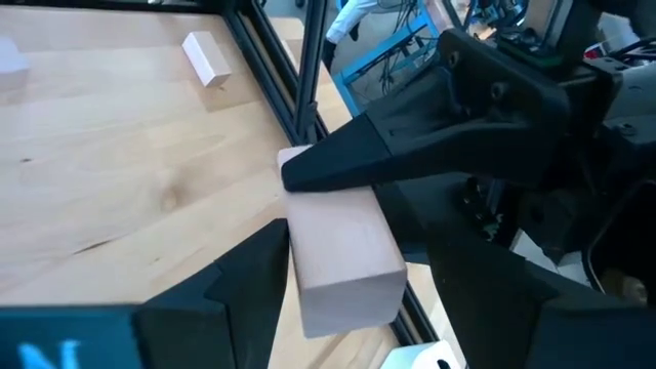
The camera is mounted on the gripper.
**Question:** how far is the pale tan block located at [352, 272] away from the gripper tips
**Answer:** 22 mm, roughly.

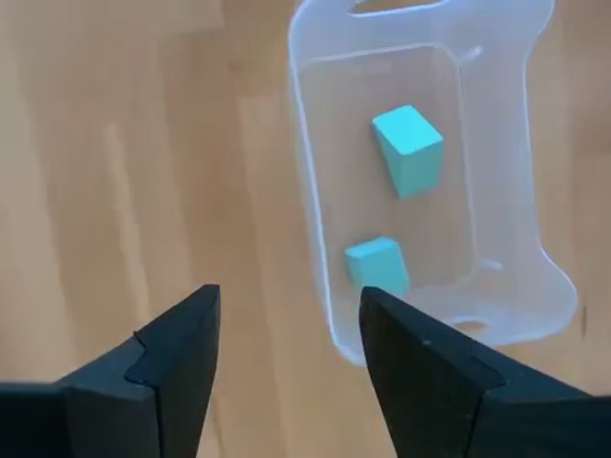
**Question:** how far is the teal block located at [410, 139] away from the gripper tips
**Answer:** 197 mm, roughly.

